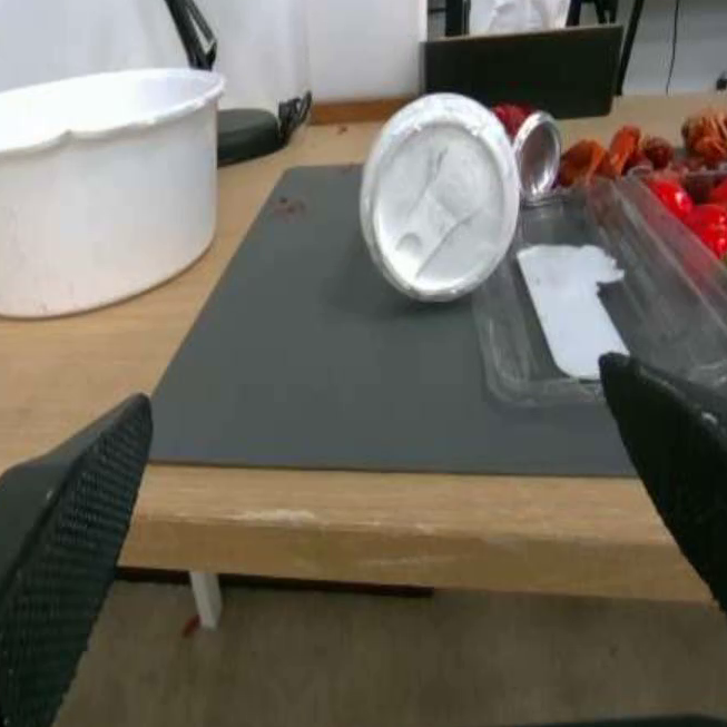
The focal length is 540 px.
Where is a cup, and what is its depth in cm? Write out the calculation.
Position in the image: (441, 197)
Opposite edges: (359, 198), (520, 198)
Apparent span = 520 - 359 = 161 px
Actual span ≈ 8.7 cm
Distance = focal length · actual span / apparent span = 540 · 8.7 / 161 = 29.2 cm
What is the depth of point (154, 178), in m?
0.35
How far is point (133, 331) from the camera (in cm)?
34.3
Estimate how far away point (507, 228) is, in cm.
29.3
